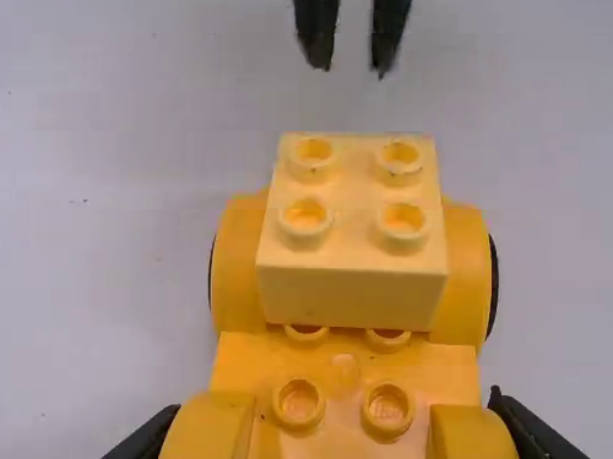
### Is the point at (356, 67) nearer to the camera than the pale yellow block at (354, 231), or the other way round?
the pale yellow block at (354, 231)

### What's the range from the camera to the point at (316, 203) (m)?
approximately 0.086 m

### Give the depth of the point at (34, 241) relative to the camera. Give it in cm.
approximately 13.8 cm

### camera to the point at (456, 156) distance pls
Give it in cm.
approximately 15.5 cm

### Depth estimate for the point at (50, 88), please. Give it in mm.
approximately 181 mm

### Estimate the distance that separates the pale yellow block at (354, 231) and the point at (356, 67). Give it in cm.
approximately 12.0 cm

